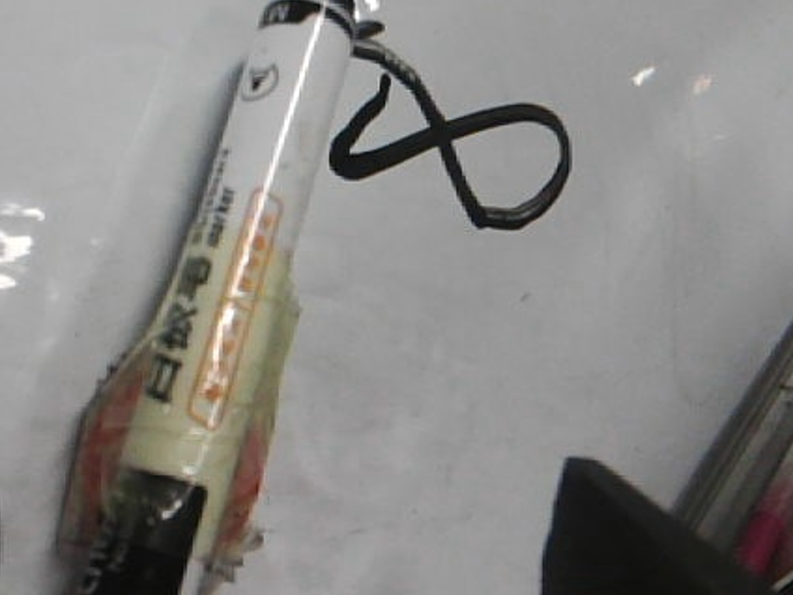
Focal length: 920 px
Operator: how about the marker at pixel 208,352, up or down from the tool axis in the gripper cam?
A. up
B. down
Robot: A.
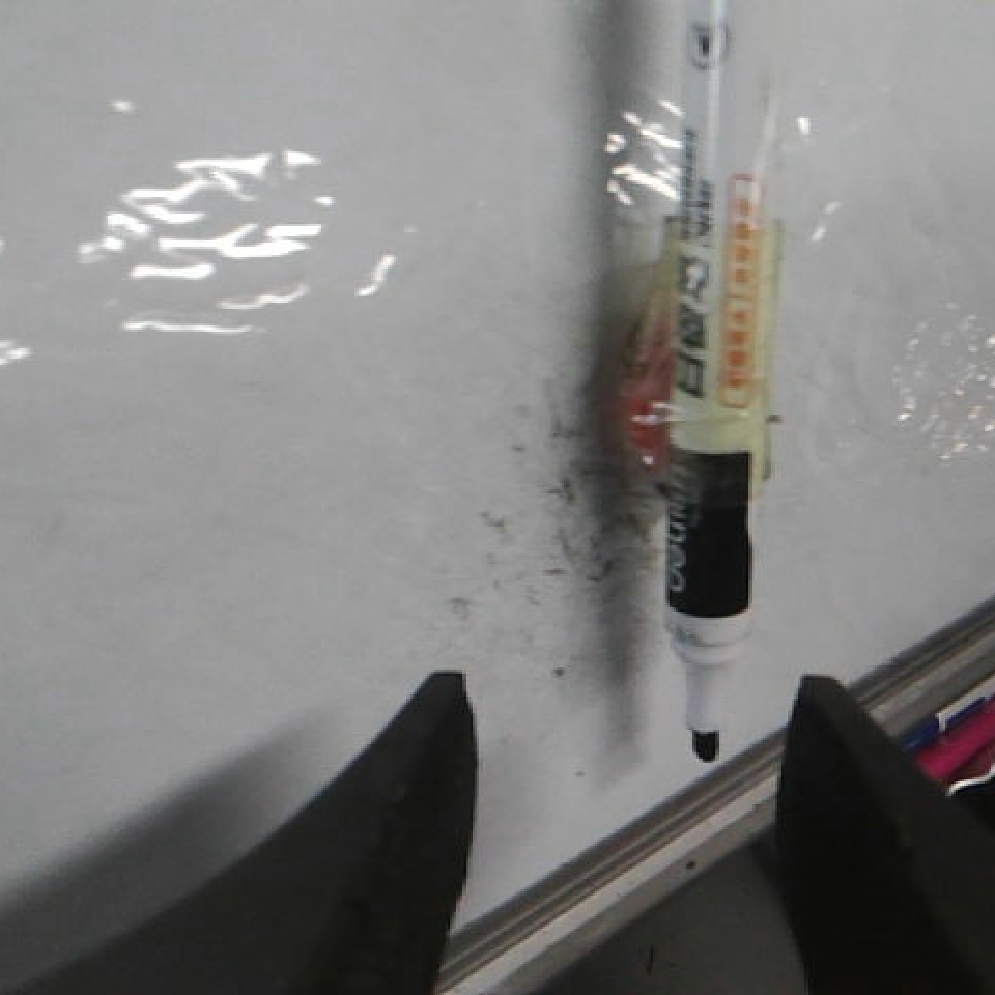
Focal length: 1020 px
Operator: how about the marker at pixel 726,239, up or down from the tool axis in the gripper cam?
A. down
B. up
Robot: B.
